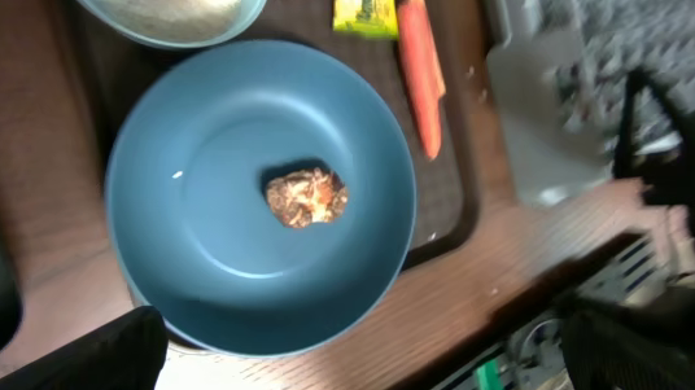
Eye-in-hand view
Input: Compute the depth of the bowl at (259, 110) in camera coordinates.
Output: Close to 11.9 in.
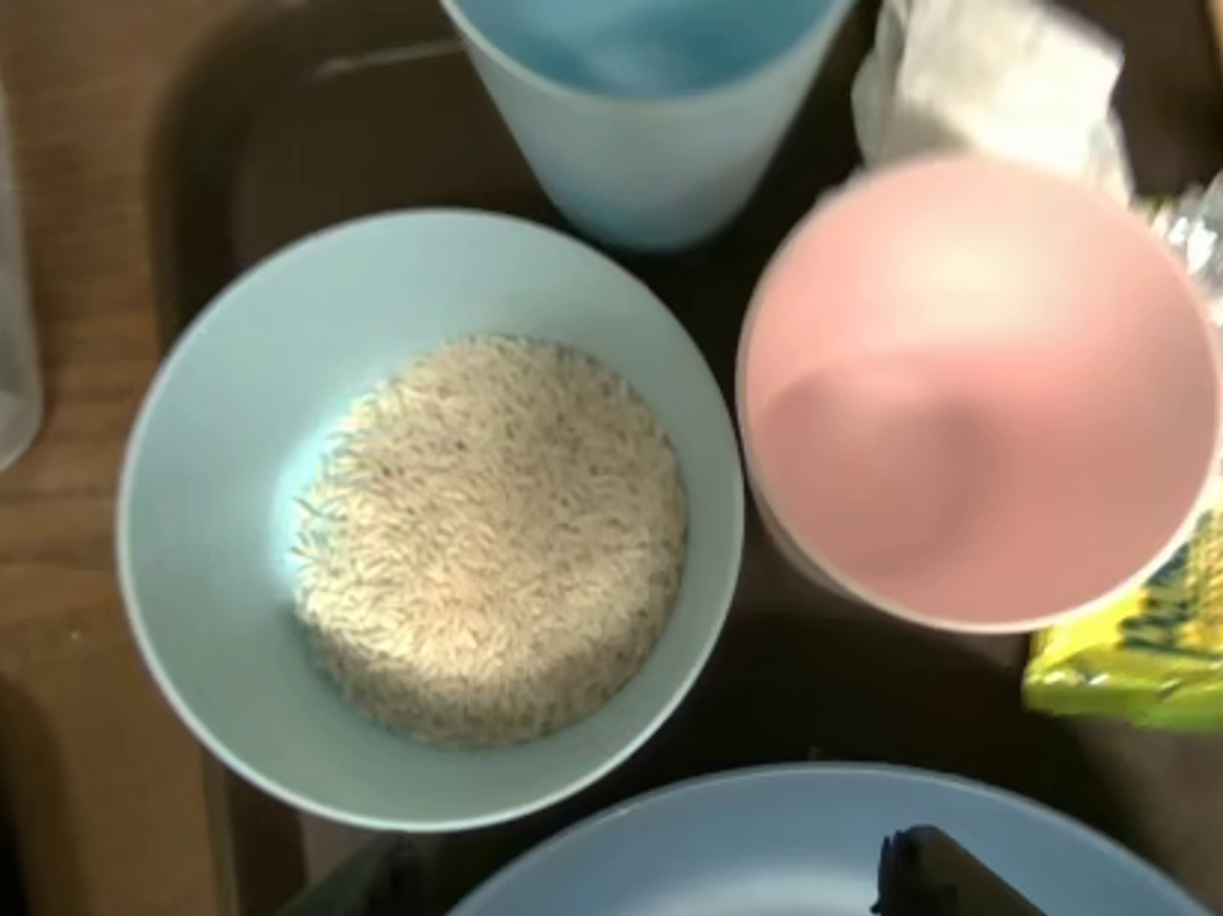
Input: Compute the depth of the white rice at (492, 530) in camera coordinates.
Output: Close to 8.6 in.
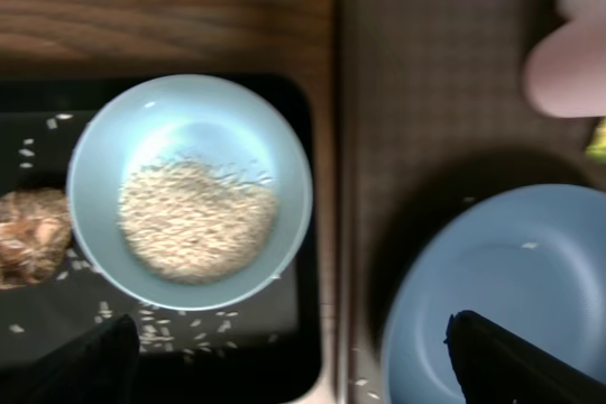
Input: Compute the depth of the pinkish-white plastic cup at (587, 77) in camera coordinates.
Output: Close to 7.9 in.
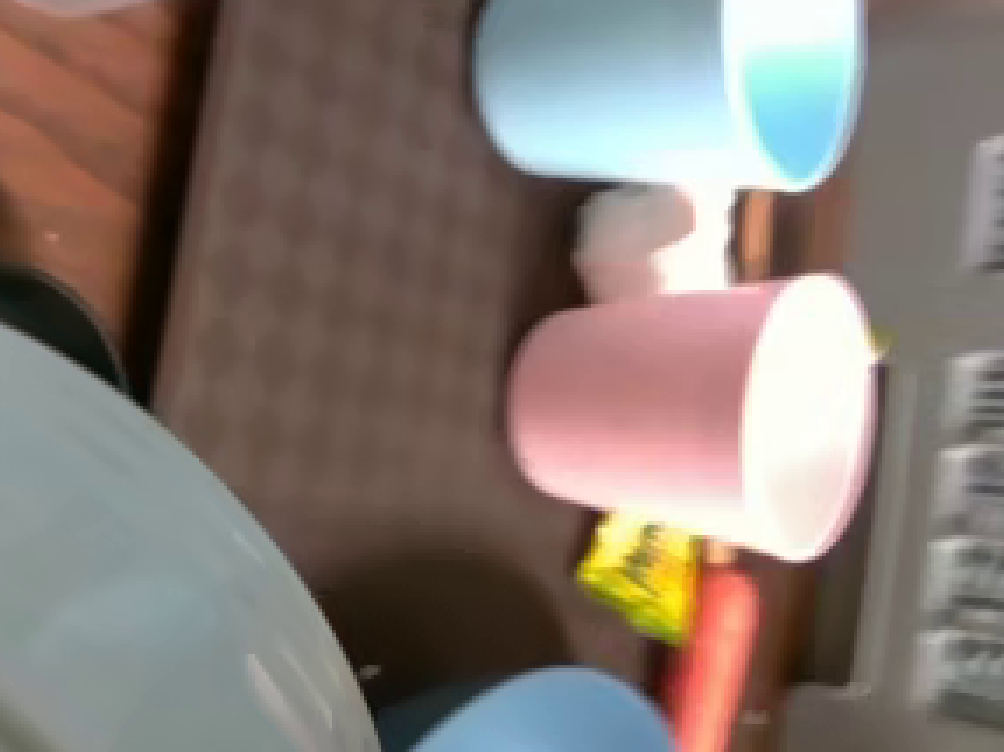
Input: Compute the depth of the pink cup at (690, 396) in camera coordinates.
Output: Close to 11.3 in.
